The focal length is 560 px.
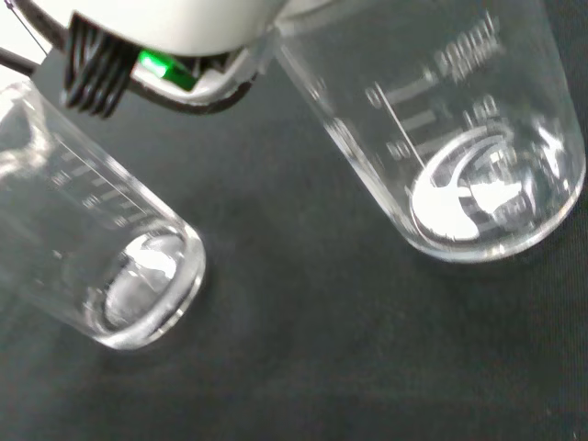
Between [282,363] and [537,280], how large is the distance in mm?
88

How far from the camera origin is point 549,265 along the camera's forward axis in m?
0.17

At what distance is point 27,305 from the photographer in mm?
317

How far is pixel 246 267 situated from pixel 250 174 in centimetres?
5.9

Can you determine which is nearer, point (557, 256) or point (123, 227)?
point (557, 256)

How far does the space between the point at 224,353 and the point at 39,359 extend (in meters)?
0.12

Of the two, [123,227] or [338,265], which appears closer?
[338,265]

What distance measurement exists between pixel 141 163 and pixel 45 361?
12.8 cm

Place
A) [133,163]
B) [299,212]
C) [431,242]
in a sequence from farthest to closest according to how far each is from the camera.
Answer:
[133,163] → [299,212] → [431,242]

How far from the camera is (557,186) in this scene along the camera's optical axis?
0.571ft

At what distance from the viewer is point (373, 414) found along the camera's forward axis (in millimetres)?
169

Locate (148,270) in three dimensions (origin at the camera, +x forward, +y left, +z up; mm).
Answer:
(258, 68, -23)

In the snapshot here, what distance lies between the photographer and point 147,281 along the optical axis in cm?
25.4

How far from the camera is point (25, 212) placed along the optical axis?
0.737 ft

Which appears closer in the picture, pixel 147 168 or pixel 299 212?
pixel 299 212

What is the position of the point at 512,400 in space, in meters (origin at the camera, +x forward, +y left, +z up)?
(0.151, -0.057, -0.048)

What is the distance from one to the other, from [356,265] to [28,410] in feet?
0.56

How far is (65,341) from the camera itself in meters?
0.28

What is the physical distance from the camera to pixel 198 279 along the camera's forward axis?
0.810 ft

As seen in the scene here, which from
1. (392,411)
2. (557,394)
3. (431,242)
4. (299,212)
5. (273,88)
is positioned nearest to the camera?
(557,394)

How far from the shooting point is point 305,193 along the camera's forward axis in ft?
0.81

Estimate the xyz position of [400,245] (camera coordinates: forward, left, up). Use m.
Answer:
(0.201, -0.037, -0.009)
